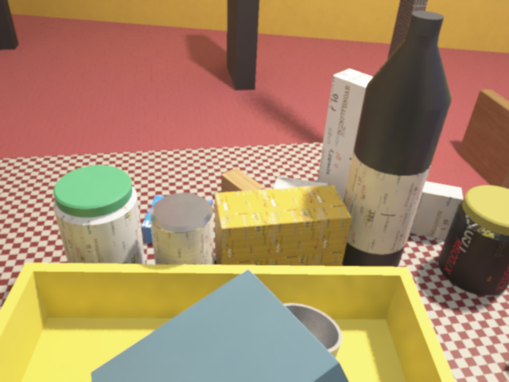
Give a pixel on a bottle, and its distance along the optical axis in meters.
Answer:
(396, 146), 0.475 meters

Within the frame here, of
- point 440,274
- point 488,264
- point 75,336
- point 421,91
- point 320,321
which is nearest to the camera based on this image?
point 320,321

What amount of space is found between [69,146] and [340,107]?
166.6 centimetres

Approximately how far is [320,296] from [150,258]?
0.229 metres

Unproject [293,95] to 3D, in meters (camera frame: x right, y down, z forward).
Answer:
(0.221, -0.538, 2.578)

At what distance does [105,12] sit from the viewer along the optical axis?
3506 mm

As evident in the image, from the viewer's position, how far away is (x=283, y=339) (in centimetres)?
31.8

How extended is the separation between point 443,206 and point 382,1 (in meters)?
3.038

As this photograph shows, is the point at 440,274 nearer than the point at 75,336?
No

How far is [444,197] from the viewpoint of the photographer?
24.11 inches

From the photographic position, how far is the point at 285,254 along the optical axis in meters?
0.535

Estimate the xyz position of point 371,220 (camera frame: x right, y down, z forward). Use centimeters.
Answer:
(13.7, 3.5, 53.6)

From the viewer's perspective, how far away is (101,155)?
79.0 centimetres

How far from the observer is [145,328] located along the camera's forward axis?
49.9cm

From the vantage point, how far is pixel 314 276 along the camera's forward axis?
480 mm

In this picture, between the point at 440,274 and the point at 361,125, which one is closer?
the point at 361,125

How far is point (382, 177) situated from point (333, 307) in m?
0.153

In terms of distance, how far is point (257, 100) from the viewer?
8.186ft

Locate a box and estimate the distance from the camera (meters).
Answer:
[281, 227], 0.509 meters
